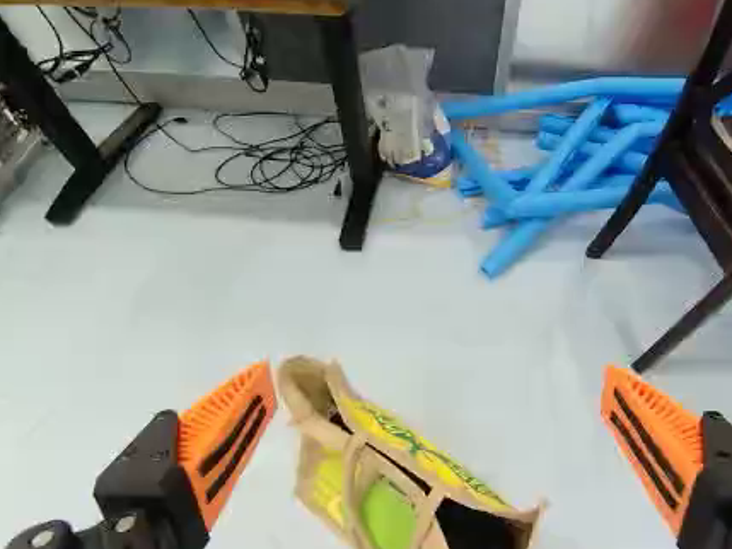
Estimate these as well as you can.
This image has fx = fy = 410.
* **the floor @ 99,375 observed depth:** 1077 mm
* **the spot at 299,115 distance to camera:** 1614 mm
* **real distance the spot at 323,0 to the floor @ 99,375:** 963 mm
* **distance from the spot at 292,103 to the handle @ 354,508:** 1379 mm
